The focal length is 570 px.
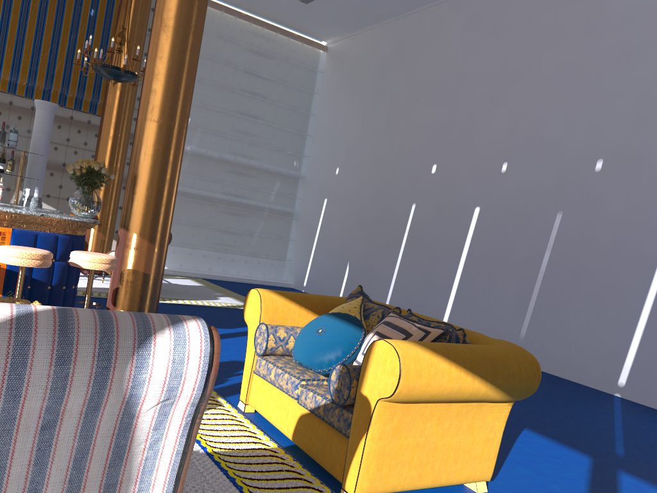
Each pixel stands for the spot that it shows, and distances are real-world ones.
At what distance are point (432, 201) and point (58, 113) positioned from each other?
715 cm

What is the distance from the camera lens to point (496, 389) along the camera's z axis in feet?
9.42

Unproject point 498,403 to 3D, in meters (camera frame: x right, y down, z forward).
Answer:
(0.85, 0.81, 3.07)

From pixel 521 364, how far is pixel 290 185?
10.8 meters

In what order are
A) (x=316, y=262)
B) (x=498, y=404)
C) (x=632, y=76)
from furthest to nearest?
1. (x=316, y=262)
2. (x=632, y=76)
3. (x=498, y=404)

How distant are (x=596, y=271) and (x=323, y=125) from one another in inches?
303

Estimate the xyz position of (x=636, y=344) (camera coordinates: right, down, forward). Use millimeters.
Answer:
(3428, 1065, 6603)

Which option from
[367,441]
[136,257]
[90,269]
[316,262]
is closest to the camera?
[367,441]

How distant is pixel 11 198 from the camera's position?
594cm

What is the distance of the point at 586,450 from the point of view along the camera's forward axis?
4.30 m

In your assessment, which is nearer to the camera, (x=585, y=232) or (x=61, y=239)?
(x=61, y=239)

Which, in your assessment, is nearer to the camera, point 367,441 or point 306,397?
point 367,441

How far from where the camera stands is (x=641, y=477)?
389 centimetres

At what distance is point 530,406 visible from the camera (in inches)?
214

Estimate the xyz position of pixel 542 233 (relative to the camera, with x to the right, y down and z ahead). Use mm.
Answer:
(2783, -256, 7853)

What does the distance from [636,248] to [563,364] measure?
5.65ft

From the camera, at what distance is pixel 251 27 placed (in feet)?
40.7

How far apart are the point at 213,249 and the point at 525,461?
380 inches

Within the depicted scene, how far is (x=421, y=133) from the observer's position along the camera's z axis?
1026 cm

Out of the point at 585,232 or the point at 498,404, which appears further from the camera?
the point at 585,232

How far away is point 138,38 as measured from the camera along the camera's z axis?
9621 mm

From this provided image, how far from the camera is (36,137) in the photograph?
6.02 m

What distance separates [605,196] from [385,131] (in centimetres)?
497
